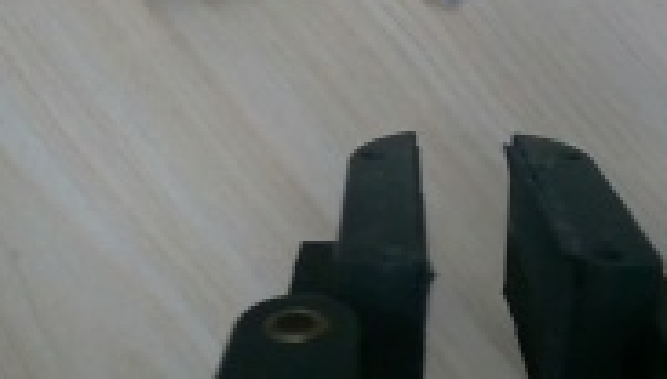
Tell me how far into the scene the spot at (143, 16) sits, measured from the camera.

about 6.1 inches

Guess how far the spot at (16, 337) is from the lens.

about 5.9 inches

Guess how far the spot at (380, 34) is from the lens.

about 5.8 inches

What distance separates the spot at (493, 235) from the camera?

about 5.4 inches

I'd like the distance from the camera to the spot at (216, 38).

about 6.0 inches

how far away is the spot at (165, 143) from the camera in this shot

about 5.9 inches

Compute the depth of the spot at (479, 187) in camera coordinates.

about 5.5 inches

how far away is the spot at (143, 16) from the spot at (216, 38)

about 0.6 inches

